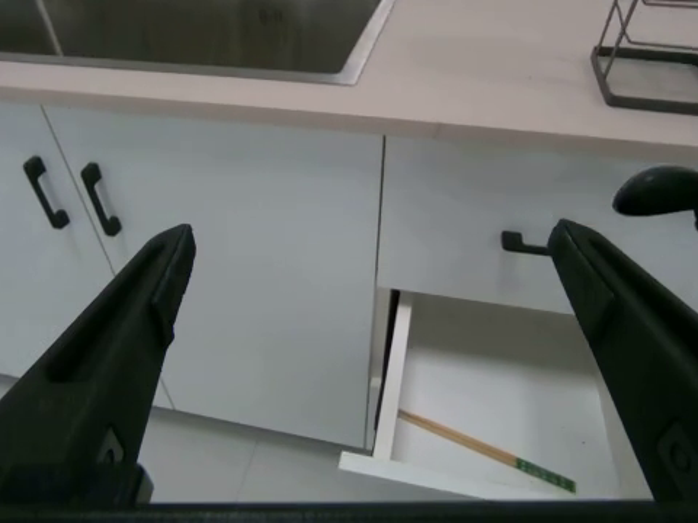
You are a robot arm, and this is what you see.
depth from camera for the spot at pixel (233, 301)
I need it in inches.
Approximately 26.6 in.

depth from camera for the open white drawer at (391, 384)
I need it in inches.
Approximately 21.8 in.

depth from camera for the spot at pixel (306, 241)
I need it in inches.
Approximately 22.8 in.

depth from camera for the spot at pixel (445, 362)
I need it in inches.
Approximately 28.8 in.

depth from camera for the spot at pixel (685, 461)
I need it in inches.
Approximately 3.2 in.

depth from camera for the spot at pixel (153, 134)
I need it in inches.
Approximately 20.5 in.

